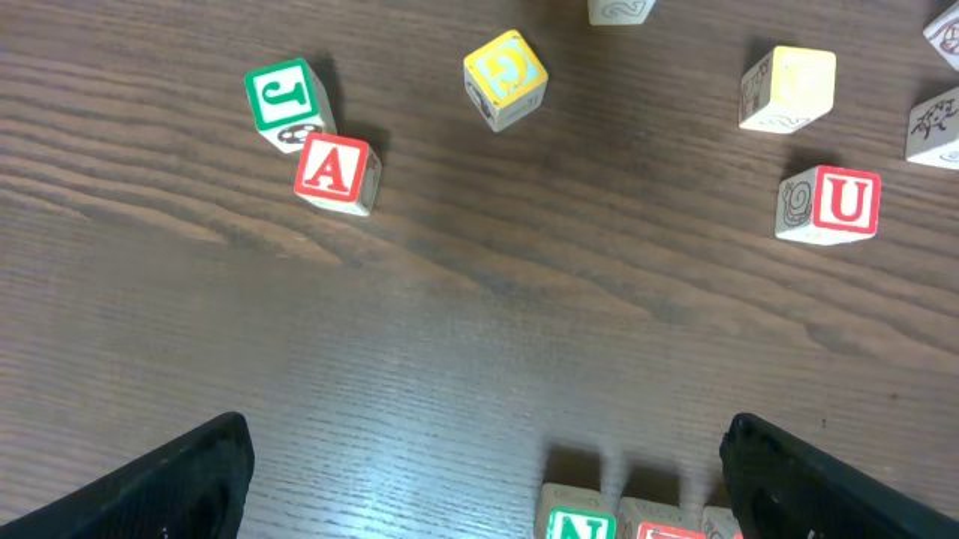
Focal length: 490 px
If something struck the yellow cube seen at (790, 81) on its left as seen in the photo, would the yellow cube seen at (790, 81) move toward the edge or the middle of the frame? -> The edge.
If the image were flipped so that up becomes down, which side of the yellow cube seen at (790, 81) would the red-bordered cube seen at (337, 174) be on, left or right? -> Left.
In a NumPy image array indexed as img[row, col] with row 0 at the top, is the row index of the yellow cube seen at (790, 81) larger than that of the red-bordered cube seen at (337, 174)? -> No.
